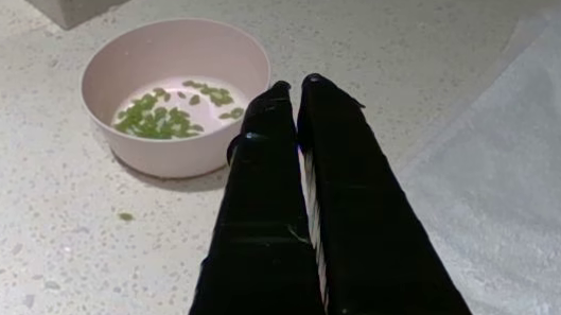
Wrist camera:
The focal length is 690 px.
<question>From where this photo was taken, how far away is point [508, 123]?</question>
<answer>45.1cm</answer>
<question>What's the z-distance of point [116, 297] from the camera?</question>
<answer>36.7cm</answer>
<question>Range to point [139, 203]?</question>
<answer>41.3cm</answer>
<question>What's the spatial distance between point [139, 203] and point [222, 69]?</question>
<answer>12.0cm</answer>
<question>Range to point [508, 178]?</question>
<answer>41.9cm</answer>
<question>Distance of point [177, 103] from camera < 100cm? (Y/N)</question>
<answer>Y</answer>
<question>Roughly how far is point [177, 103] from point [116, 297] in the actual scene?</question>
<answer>15.5cm</answer>
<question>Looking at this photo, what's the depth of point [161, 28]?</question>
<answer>46.7cm</answer>
